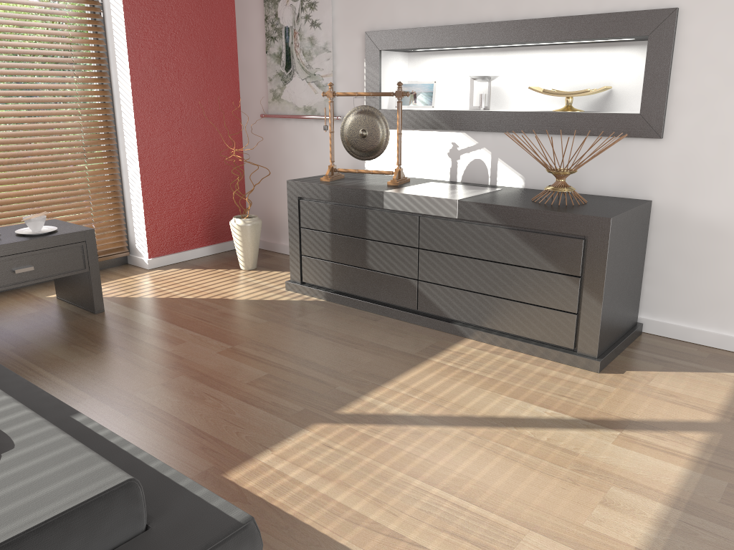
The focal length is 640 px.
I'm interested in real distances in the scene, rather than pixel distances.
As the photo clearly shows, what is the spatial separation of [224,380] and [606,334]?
4.91 ft

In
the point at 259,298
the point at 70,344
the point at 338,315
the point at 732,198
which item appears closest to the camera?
the point at 732,198

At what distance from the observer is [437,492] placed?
1.73 m

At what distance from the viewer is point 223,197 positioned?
14.1ft

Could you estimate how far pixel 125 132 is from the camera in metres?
3.79

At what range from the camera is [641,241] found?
2.67 metres

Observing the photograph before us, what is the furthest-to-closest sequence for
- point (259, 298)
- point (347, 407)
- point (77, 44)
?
point (77, 44) → point (259, 298) → point (347, 407)

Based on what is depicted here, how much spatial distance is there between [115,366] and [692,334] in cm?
242

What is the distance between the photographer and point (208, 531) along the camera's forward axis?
1299 millimetres

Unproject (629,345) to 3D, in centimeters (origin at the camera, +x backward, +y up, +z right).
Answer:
(-273, -30, 113)

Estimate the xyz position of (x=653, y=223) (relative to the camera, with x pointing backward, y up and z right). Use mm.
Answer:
(-2769, 226, 1247)

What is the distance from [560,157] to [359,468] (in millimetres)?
1828

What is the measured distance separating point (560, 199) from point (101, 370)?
2016 mm

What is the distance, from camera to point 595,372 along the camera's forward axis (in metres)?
2.47

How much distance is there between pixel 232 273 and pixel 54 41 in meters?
1.59

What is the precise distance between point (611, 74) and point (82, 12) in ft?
9.45

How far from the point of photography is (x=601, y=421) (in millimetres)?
2104

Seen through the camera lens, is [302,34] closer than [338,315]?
No

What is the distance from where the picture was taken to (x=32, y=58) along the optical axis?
11.1 ft

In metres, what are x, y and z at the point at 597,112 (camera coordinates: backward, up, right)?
(-2.82, 0.72, 1.02)

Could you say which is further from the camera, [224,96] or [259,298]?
[224,96]

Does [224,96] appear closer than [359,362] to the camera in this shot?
No

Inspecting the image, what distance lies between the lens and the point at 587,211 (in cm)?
245
